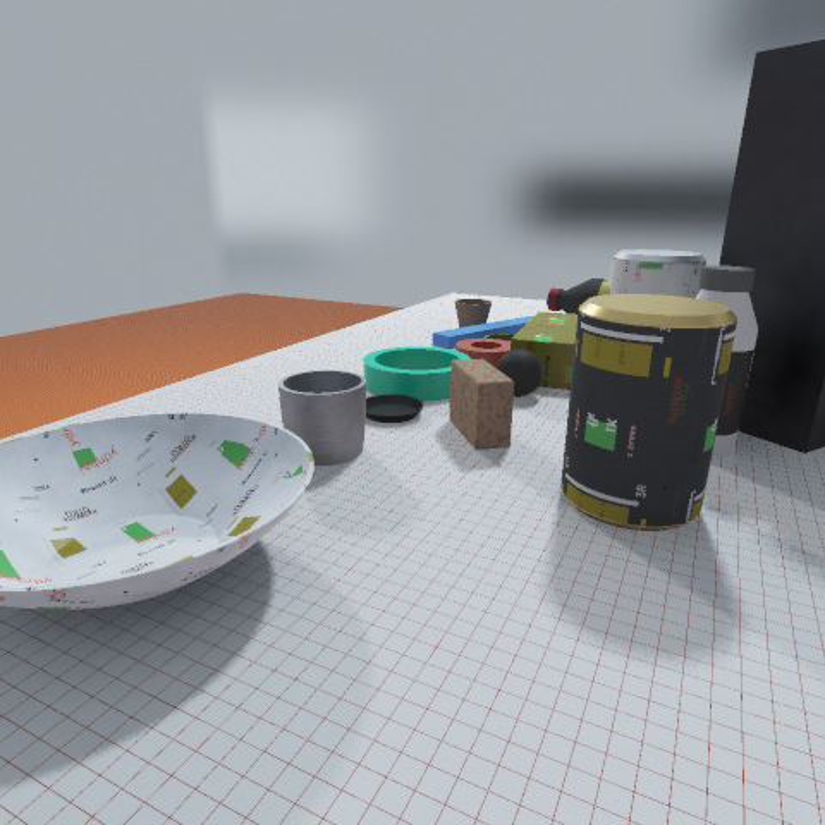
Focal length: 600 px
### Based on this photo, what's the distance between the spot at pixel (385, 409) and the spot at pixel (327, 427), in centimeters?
11.1cm

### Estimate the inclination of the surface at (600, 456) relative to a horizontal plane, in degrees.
90 degrees

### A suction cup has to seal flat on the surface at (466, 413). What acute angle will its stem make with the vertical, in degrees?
90 degrees

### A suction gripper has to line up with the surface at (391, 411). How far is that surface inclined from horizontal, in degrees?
4 degrees

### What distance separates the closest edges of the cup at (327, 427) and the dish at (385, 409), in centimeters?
3.2cm

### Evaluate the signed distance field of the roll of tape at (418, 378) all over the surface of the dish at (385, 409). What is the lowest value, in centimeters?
0.9cm

